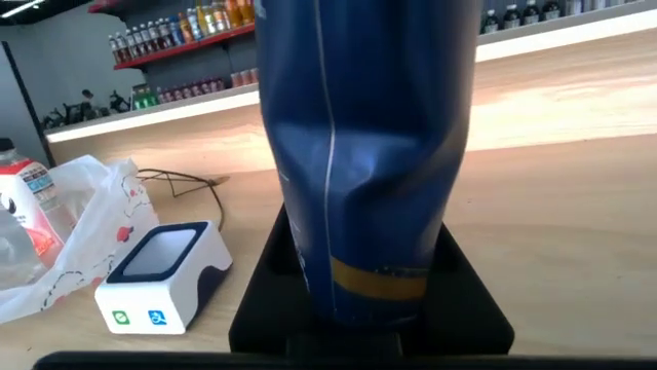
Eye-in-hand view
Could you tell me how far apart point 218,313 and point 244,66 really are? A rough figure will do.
Straight line: 196 centimetres.
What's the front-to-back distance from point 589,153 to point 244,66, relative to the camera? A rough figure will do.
by 162 centimetres
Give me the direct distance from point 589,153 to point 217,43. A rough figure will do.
It comes to 207 centimetres.
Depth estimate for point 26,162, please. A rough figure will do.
It's 47 centimetres away.
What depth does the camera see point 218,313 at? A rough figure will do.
Approximately 35 centimetres.
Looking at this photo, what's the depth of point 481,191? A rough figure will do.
Around 42 centimetres.
